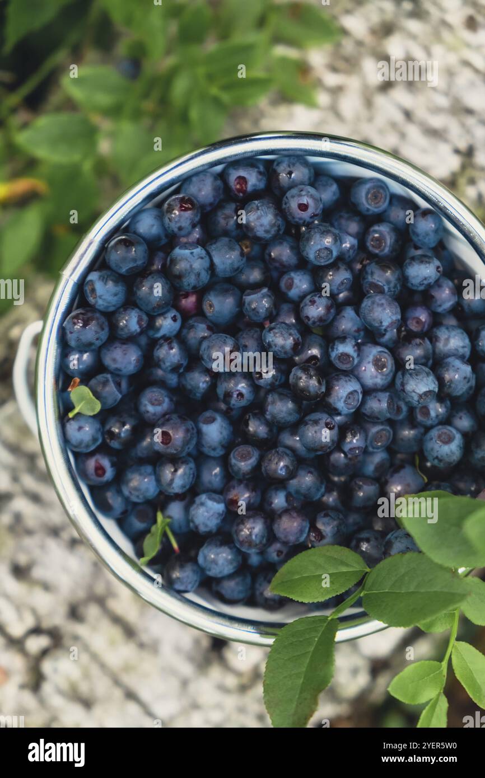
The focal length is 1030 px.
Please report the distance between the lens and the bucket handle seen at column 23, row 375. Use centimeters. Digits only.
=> 24.0
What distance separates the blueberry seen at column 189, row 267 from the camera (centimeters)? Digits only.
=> 21.5
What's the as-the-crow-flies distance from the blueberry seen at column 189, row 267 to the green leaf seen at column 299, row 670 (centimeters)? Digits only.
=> 8.5
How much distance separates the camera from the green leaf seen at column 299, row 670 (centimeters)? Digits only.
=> 20.2
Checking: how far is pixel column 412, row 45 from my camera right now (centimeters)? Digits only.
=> 28.4
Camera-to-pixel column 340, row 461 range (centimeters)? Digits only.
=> 22.1
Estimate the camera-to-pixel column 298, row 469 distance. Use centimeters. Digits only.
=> 22.0
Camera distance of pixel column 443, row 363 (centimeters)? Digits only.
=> 21.9
